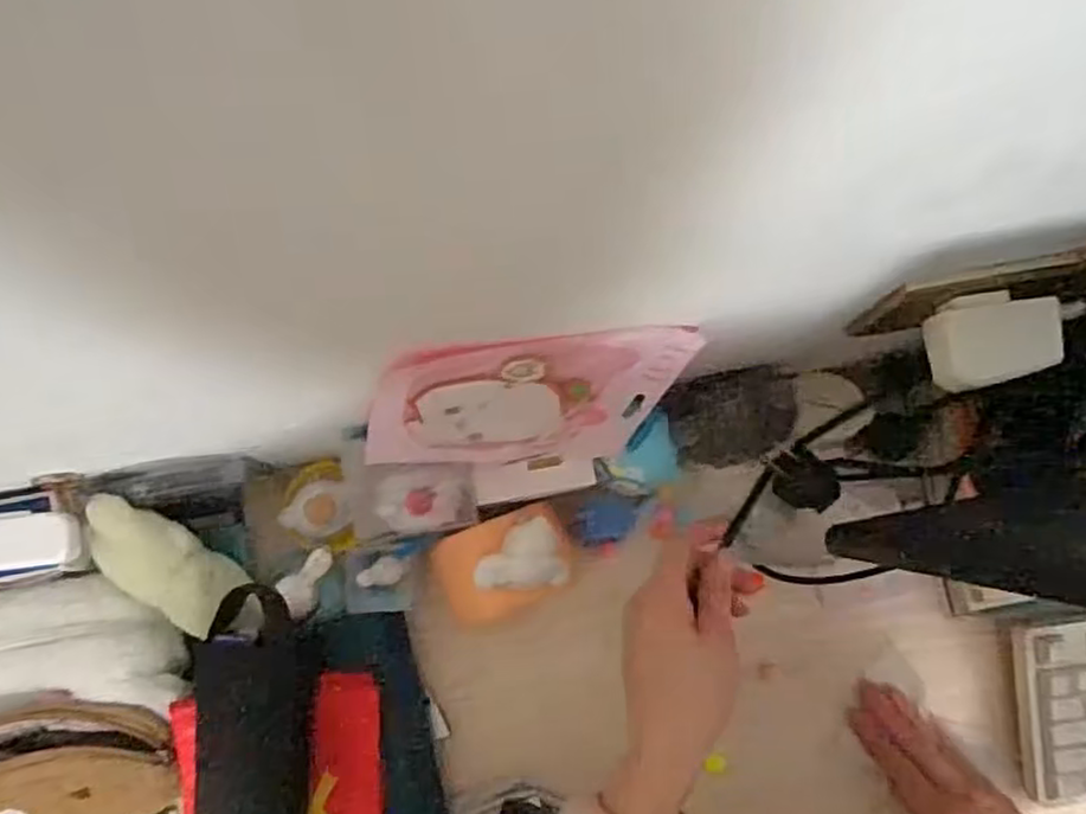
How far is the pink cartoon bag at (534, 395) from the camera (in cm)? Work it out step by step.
Edge pixels: (368, 412), (673, 384)
True span ≈ 17.5 cm
Apparent span = √((673 - 368)² + (412 - 384)²) = 306 px
Focal length ≈ 820 px
Distance from the camera = focal length × true span / apparent span = 820 × 17.5 / 306 = 46.9 cm
